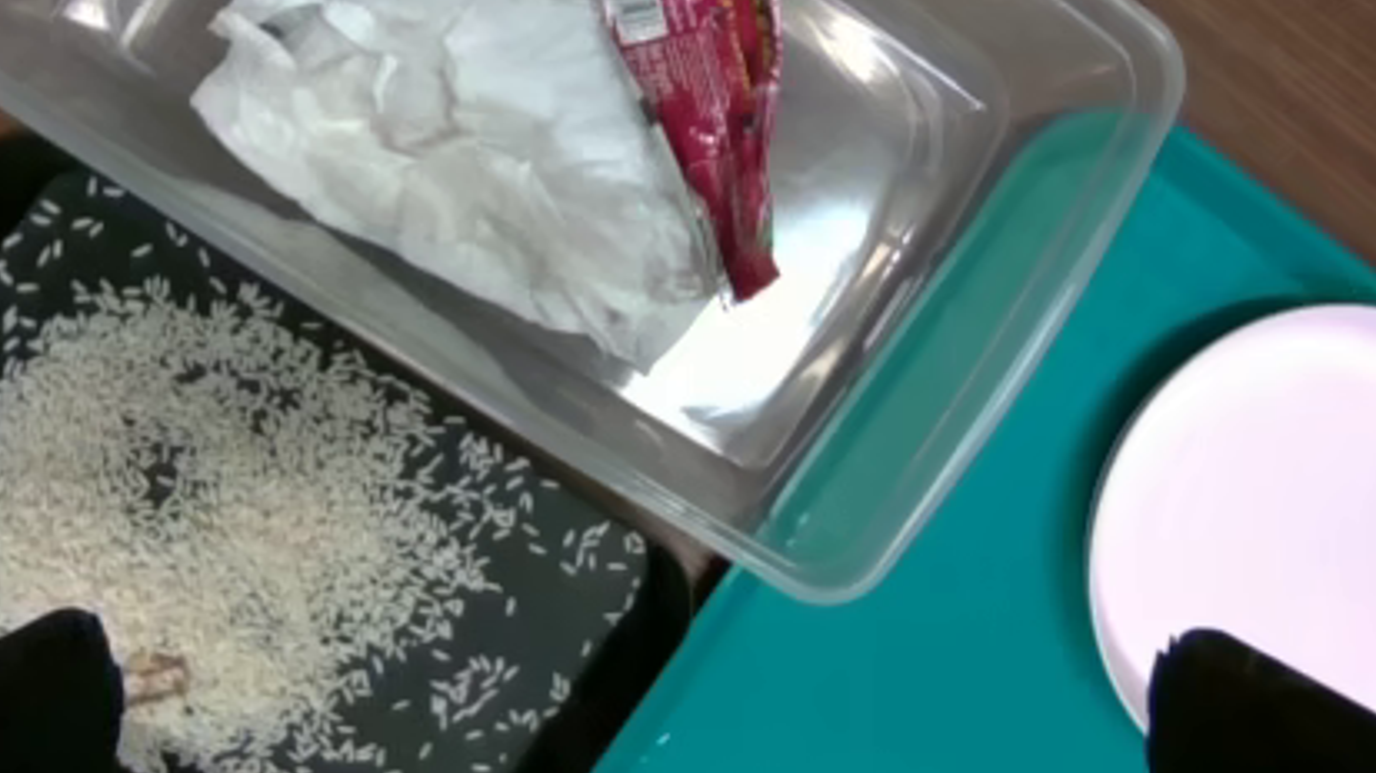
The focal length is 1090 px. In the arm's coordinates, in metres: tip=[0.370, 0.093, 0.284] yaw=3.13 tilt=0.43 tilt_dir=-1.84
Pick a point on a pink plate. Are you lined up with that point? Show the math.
Pink plate: at (1327, 504)
Going straight down, the gripper lands at: (543, 357)
Gap right in the picture ≈ 0.299 m
Gap up in the picture ≈ -0.056 m
Picture right, in the arm's axes = (cos(yaw), sin(yaw)) = (cos(3.13), sin(3.13)) = (-1.000, 0.012)
Picture up, in the arm's axes = (-sin(yaw), cos(yaw)) = (-0.012, -1.000)
Move = gap right * picture right + gap up * picture up = 0.299 * (-1.000, 0.012) + (-0.056) * (-0.012, -1.000) = (-0.298, 0.060) m
New position = tip + move = (0.370, 0.093) + (-0.298, 0.060) = (0.072, 0.153) m
Distance to move = sqrt((-0.298)^2 + 0.060^2) = 0.304 m
Lined up (within 0.02 m)? 0.304 >= 0.02, so no
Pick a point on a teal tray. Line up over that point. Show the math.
Teal tray: at (884, 738)
Going straight down, the gripper lands at: (543, 357)
Gap right in the picture ≈ 0.128 m
Gap up in the picture ≈ -0.142 m
Picture right, in the arm's axes = (cos(yaw), sin(yaw)) = (cos(3.13), sin(3.13)) = (-1.000, 0.012)
Picture up, in the arm's axes = (-sin(yaw), cos(yaw)) = (-0.012, -1.000)
Move = gap right * picture right + gap up * picture up = 0.128 * (-1.000, 0.012) + (-0.142) * (-0.012, -1.000) = (-0.126, 0.144) m
New position = tip + move = (0.370, 0.093) + (-0.126, 0.144) = (0.244, 0.237) m
Distance to move = sqrt((-0.126)^2 + 0.144^2) = 0.191 m
Lined up before the move (within 0.02 m)? 0.191 >= 0.02, so no
